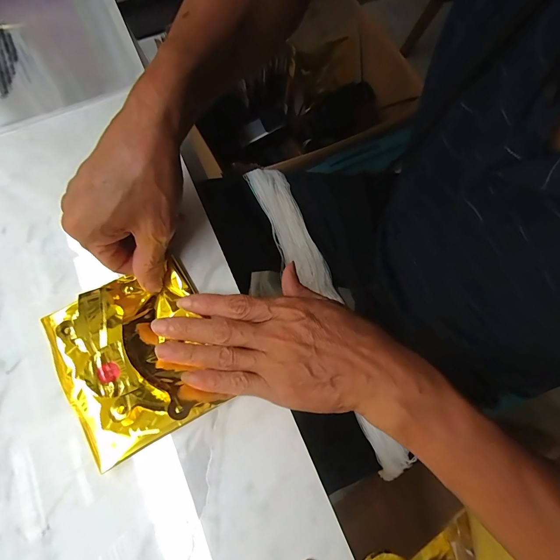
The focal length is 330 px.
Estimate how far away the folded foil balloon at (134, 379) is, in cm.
25.8
